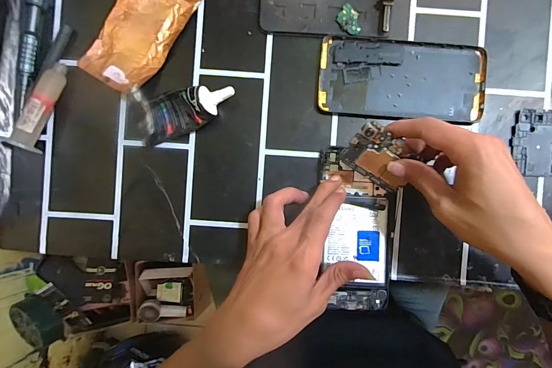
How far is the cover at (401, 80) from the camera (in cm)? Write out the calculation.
Opposite edges: (318, 74), (485, 85)
True span ≈ 16.7 cm
Span in pixels = √((485 − 318)² + (85 − 74)²) = 167 px
Focal length ≈ 310 px
Distance = focal length × true span ÷ span in pixels = 310 × 16.7 ÷ 167 = 31.0 cm
